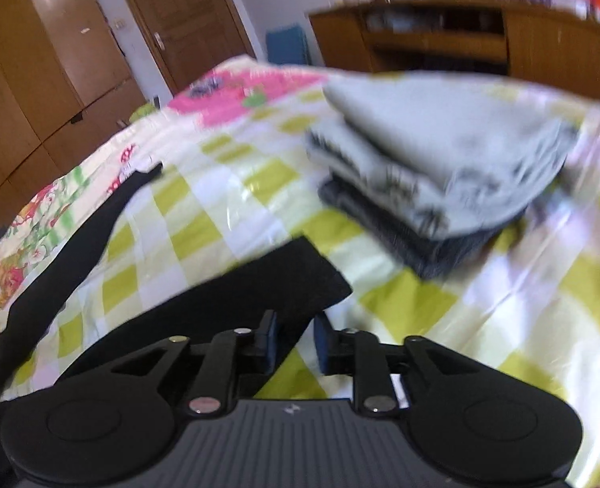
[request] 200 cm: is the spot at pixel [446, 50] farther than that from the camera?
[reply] no
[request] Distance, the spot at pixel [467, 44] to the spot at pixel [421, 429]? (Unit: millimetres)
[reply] roughly 1050 mm
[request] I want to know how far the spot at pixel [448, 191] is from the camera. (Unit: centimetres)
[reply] roughly 18.4 cm
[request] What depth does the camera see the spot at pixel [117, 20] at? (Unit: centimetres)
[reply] roughly 167.1 cm
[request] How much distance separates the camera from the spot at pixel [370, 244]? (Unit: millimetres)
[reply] roughly 270 mm
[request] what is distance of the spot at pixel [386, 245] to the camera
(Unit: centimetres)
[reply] roughly 26.4 cm
